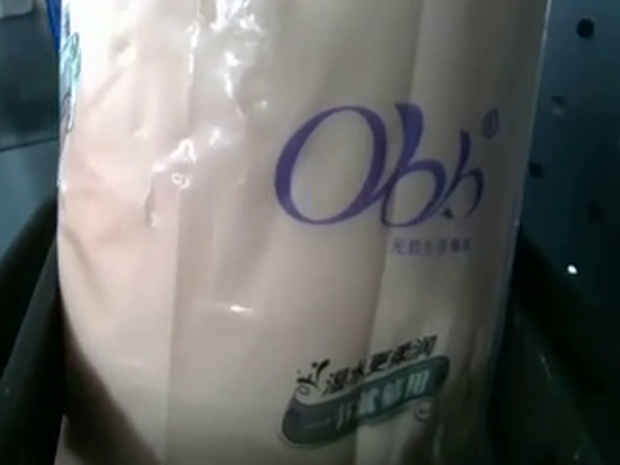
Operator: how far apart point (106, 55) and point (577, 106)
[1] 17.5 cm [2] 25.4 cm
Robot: [1]
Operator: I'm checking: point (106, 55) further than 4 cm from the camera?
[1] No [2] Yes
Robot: [2]
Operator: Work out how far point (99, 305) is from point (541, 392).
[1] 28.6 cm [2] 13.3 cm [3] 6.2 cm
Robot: [3]
